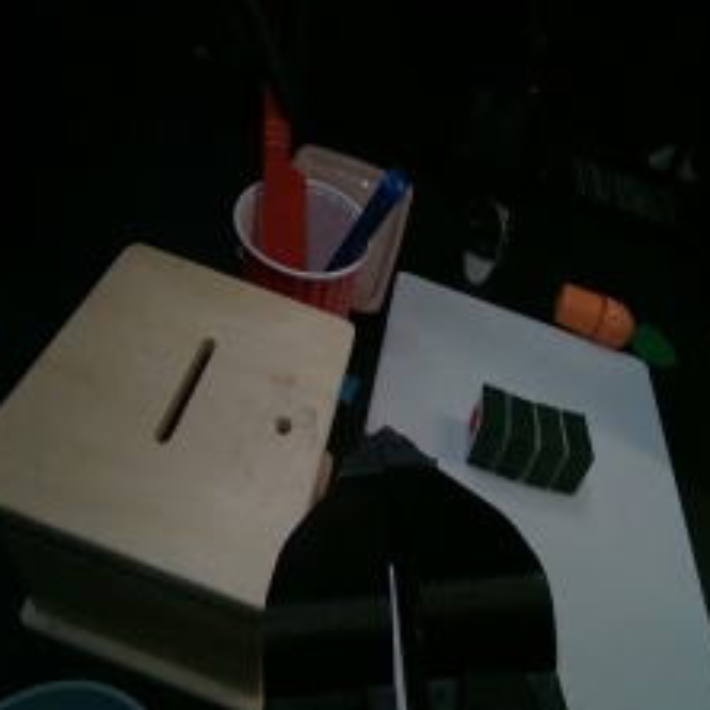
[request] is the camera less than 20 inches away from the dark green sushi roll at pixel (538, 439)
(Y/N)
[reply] Y.
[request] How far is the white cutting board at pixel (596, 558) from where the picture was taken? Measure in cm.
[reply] ~36.6 centimeters.
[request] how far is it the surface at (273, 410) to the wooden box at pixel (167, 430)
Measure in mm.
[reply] ~56 millimeters.
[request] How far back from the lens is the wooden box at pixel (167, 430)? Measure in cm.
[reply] ~25.8 centimeters.
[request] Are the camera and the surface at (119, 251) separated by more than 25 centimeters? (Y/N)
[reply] Y.
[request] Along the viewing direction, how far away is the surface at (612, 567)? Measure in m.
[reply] ~0.363 meters.
